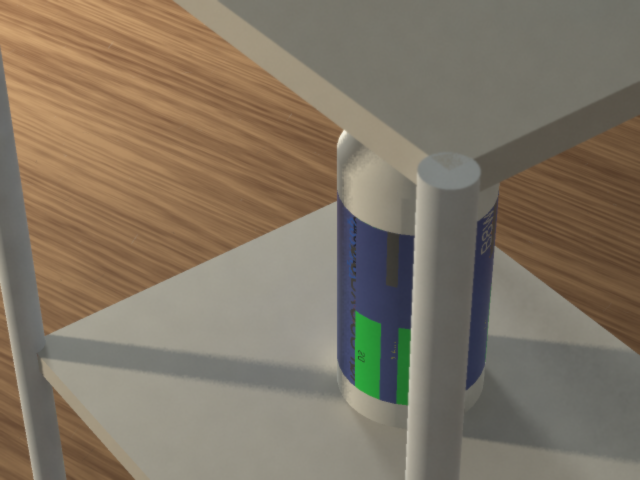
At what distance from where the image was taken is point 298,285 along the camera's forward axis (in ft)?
2.707

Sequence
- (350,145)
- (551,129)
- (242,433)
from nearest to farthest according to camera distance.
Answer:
(551,129)
(350,145)
(242,433)

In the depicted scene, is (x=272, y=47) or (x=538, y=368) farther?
(x=538, y=368)

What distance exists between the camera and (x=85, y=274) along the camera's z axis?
1288 mm

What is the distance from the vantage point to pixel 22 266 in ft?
2.469

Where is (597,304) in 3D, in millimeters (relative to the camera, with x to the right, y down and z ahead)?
(214, 50, 1256)

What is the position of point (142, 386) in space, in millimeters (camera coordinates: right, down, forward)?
(-84, 69, 769)

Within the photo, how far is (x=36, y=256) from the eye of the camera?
130.6 centimetres

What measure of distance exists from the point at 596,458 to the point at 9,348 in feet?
1.992

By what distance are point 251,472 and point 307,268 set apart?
0.471 ft

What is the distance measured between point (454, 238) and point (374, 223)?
0.245 m

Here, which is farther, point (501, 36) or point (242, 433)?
point (242, 433)

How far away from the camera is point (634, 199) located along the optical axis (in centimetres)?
135.9

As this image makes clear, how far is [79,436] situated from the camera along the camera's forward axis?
1150 mm

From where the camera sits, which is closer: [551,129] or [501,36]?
[551,129]

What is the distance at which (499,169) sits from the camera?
443mm

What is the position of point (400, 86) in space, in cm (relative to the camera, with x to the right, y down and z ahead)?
(2.3, -4.3, 46.1)

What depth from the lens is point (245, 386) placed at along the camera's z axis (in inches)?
30.24

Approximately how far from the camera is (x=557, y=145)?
0.454 metres

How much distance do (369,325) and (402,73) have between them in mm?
263

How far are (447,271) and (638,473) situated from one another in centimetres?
31.7

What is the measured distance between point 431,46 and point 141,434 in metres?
0.325

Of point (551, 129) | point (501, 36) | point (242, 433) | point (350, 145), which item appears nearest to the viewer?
point (551, 129)
